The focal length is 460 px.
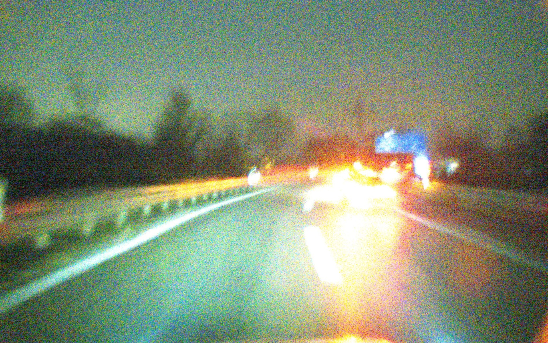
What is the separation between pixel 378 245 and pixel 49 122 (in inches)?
1003

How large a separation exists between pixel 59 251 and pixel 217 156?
114 feet

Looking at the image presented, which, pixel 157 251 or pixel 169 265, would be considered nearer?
pixel 169 265

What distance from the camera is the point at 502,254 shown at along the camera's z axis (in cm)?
930

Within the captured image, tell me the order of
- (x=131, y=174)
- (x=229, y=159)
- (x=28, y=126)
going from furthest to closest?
(x=229, y=159)
(x=131, y=174)
(x=28, y=126)

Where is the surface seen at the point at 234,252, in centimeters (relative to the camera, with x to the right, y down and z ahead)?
(-82, 149, 857)

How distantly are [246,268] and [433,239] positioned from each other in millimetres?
5480

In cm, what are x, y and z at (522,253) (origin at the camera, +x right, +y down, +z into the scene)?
(485, 162, 916)

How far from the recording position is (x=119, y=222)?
13092 millimetres

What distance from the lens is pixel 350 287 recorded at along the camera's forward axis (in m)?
6.21

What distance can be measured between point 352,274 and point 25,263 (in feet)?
16.6

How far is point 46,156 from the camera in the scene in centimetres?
2179

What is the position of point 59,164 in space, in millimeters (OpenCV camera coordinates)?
(-11168, -224, 23466)

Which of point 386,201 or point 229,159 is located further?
point 229,159

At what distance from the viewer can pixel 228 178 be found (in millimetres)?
43382

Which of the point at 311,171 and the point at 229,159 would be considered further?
the point at 311,171

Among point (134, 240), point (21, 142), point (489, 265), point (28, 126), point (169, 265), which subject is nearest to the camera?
point (169, 265)

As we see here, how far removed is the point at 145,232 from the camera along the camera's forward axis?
11.0 meters

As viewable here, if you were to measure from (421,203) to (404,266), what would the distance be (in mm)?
38161

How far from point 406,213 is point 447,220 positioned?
2406mm

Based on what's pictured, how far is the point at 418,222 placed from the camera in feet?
48.8

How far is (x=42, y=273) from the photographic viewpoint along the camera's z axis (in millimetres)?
6615

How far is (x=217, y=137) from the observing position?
43.9 m
